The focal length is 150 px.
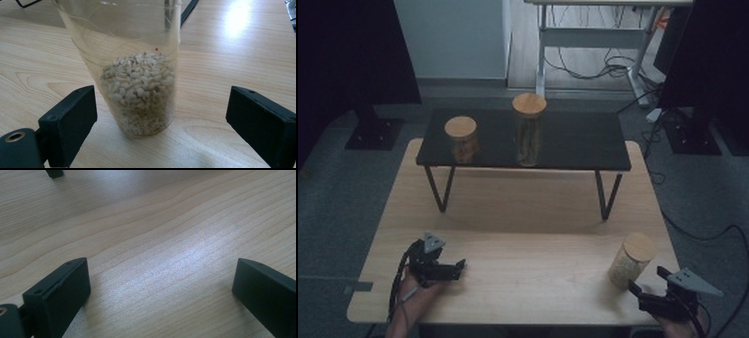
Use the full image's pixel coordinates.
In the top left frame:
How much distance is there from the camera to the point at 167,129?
0.142m

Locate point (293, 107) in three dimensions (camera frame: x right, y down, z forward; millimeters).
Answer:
(139, 23, 144)

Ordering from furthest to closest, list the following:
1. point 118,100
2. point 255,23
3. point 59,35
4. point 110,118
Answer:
point 59,35 > point 255,23 > point 110,118 > point 118,100

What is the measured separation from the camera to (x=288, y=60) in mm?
185

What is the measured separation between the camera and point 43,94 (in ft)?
0.623

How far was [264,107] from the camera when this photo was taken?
0.227 ft

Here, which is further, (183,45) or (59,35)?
(59,35)

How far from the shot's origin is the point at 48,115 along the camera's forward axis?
6.3cm

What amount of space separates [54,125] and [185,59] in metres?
0.179

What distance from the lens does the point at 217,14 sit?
283 mm

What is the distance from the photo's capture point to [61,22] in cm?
33.5

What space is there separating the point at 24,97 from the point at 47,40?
0.469 ft

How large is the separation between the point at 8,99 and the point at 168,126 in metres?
0.202

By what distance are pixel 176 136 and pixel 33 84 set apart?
19.9cm

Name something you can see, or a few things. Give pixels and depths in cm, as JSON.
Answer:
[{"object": "jar", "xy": [140, 86], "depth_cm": 10.2}]

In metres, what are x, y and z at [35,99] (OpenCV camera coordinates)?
(-0.138, 0.020, 0.185)

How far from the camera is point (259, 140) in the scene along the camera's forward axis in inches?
2.86

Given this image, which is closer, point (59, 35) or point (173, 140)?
point (173, 140)
